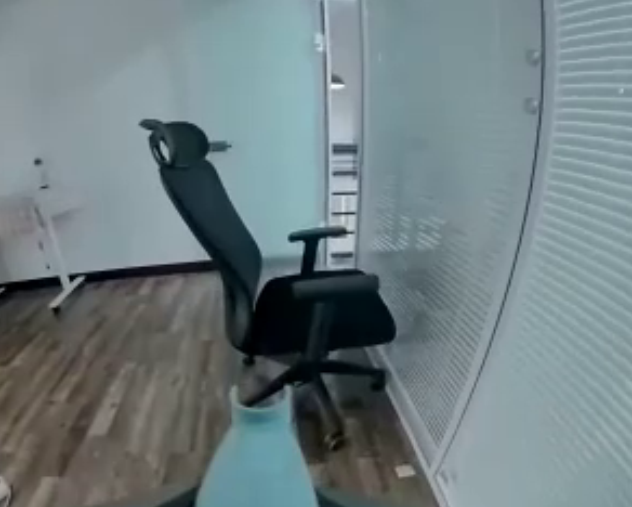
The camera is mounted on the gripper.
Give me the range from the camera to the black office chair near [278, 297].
1.277 m
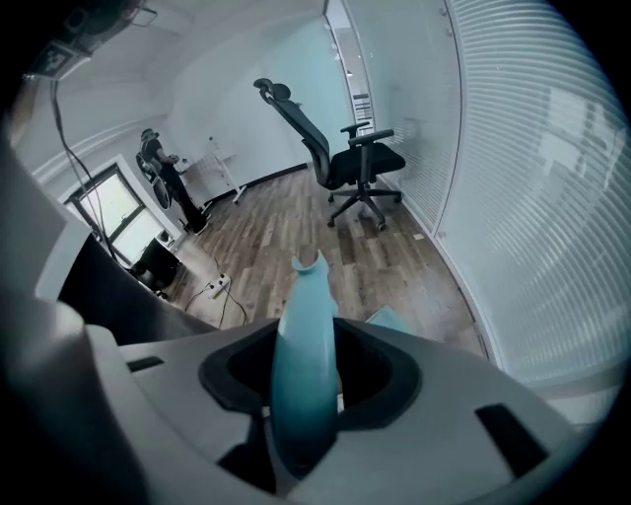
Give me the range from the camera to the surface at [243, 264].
1.246 m
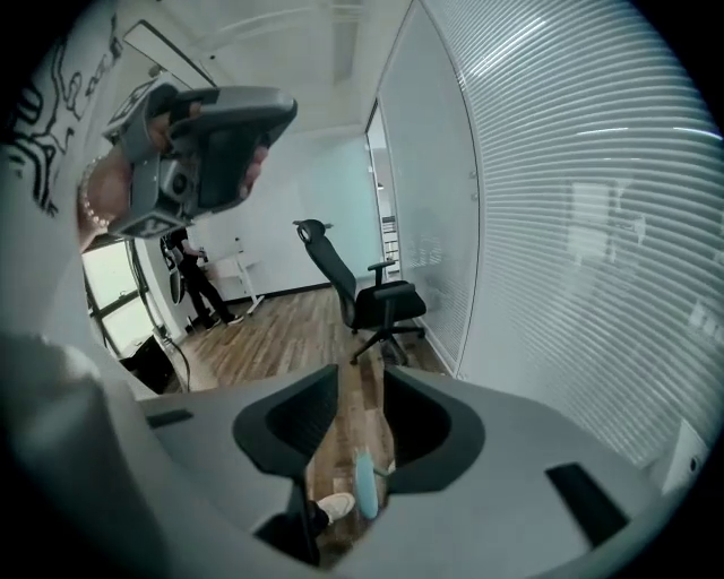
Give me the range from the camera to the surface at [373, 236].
2.679 m
